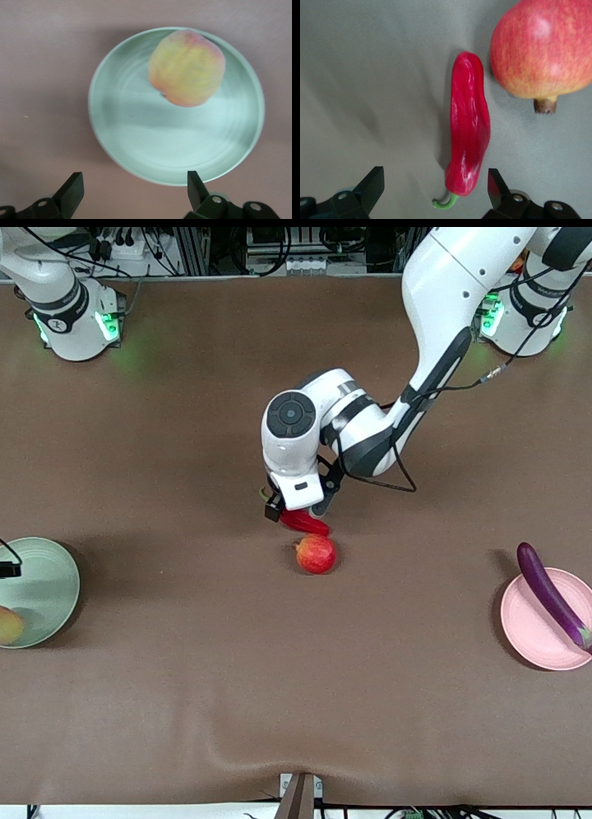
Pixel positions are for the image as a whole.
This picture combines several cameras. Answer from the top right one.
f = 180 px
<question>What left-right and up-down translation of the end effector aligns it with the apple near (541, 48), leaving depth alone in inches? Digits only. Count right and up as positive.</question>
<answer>(2.7, 4.1)</answer>
